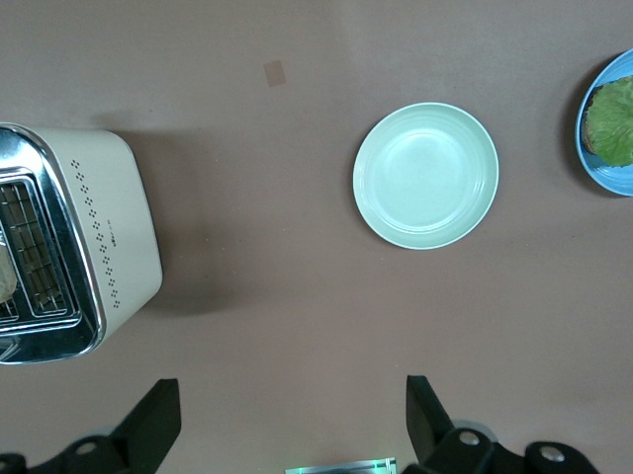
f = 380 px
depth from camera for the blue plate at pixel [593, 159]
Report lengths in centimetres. The depth is 52.7 centimetres.
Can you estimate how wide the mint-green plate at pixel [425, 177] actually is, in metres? The mint-green plate at pixel [425, 177]: about 0.202 metres.
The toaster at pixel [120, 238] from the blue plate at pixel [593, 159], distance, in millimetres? Close to 630 millimetres.
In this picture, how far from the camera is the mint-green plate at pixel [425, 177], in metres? About 0.537 metres from the camera.
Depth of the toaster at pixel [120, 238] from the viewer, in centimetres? Close to 44.8 centimetres.
